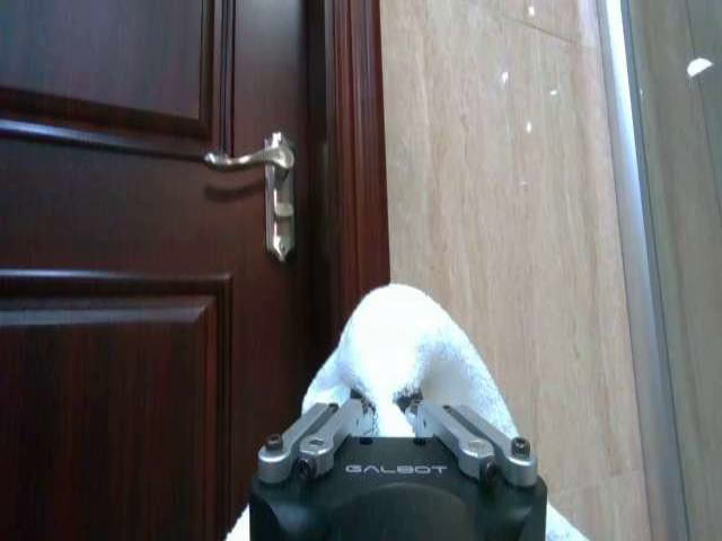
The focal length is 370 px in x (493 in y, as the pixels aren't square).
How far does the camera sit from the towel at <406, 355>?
206 mm
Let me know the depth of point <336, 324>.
486 mm
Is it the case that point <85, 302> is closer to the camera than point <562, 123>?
yes
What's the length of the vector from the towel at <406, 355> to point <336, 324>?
287 mm
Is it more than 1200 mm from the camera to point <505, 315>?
no
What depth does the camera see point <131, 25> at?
510 mm
